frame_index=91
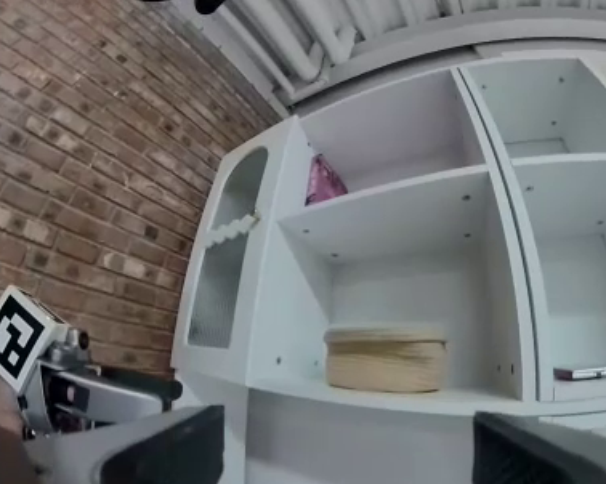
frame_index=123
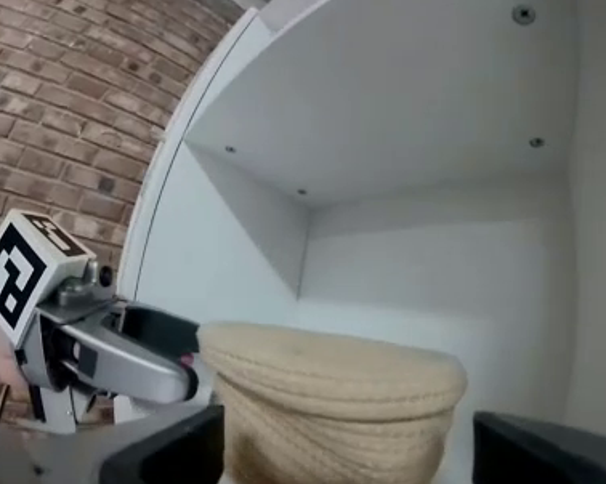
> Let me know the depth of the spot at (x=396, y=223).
31.2 centimetres
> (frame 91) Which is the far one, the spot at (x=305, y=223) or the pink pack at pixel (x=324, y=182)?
the pink pack at pixel (x=324, y=182)
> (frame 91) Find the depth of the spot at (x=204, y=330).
50.5 centimetres
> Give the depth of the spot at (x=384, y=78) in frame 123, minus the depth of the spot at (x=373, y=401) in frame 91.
-6.4 centimetres
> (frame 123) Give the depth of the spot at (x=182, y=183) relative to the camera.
30.4 centimetres
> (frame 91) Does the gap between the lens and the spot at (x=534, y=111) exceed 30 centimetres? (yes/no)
yes
